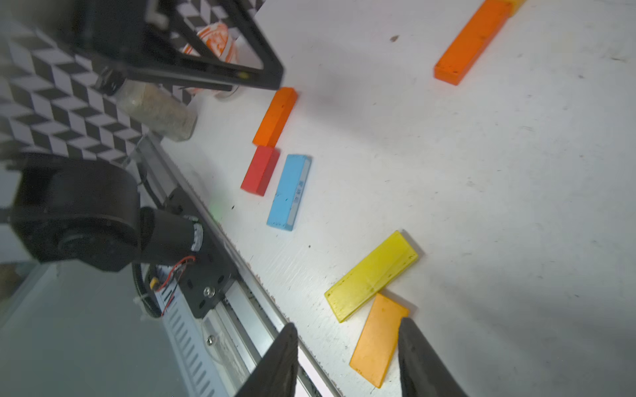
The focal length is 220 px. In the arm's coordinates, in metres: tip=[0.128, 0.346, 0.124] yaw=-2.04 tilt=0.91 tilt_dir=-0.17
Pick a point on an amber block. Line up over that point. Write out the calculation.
Amber block: at (379, 338)
Going straight down, the gripper lands at: (380, 321)
Gap right in the picture ≈ -0.002 m
Gap up in the picture ≈ -0.011 m
Picture right, in the arm's axes = (cos(yaw), sin(yaw)) = (cos(-2.04), sin(-2.04)) = (-0.452, -0.892)
Picture up, in the arm's axes = (-sin(yaw), cos(yaw)) = (0.892, -0.452)
Move = gap right × picture right + gap up × picture up = -0.002 × (-0.452, -0.892) + (-0.011) × (0.892, -0.452) = (-0.009, 0.007) m
Target = tip + move = (0.128, 0.346) + (-0.009, 0.007) = (0.119, 0.353) m
Length of the move = √((-0.009)² + 0.007²) = 0.011 m
Already lined up (within 0.02 m)? 0.011 < 0.02, so yes
